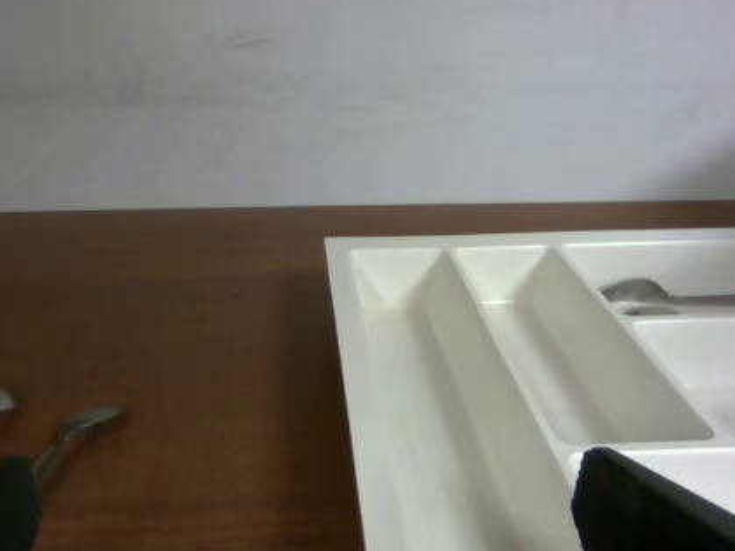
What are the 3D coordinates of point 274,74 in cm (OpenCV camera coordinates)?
(-9.2, -19.7, 55.3)

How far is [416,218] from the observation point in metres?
0.600

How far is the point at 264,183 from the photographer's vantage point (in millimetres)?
600

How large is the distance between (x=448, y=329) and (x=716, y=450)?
175 mm

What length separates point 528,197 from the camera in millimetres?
644

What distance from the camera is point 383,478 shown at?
0.817ft

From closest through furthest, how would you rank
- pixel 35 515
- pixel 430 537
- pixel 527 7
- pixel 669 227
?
pixel 35 515 → pixel 430 537 → pixel 527 7 → pixel 669 227

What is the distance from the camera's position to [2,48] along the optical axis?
509 mm

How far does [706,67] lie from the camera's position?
604mm

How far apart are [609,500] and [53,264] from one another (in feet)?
1.686

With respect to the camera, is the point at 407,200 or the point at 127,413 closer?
the point at 127,413

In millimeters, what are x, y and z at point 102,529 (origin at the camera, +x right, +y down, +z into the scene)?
(-131, 126, 268)

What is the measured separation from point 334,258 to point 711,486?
25.9cm

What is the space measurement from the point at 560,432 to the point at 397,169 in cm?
34.3

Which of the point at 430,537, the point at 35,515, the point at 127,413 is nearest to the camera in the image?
the point at 35,515

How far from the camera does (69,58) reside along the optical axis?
20.51 inches

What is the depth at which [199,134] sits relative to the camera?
569mm

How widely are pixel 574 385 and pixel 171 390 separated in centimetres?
26.3

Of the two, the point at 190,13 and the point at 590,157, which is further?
the point at 590,157

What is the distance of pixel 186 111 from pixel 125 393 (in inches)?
12.52

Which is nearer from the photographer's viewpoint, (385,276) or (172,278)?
(385,276)

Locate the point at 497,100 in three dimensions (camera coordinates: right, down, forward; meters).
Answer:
(0.129, -0.177, 0.592)

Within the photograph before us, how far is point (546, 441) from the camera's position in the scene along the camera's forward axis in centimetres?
27.1
